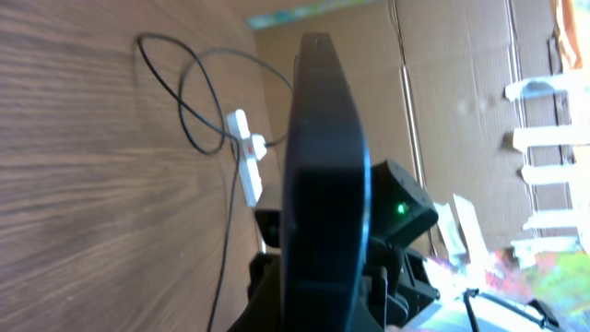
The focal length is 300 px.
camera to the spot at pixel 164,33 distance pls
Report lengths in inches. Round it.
The range from the camera to the spot at pixel 164,33 is 17 inches.
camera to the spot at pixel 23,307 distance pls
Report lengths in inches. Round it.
The range from the camera to the spot at pixel 23,307 is 8 inches.
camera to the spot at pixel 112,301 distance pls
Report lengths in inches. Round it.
The range from the camera to the spot at pixel 112,301 is 11 inches.
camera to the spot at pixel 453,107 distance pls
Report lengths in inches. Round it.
The range from the camera to the spot at pixel 453,107 is 35 inches.
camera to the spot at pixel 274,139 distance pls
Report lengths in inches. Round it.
The range from the camera to the spot at pixel 274,139 is 38 inches.
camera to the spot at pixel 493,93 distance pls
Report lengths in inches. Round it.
The range from the camera to the spot at pixel 493,93 is 34 inches.
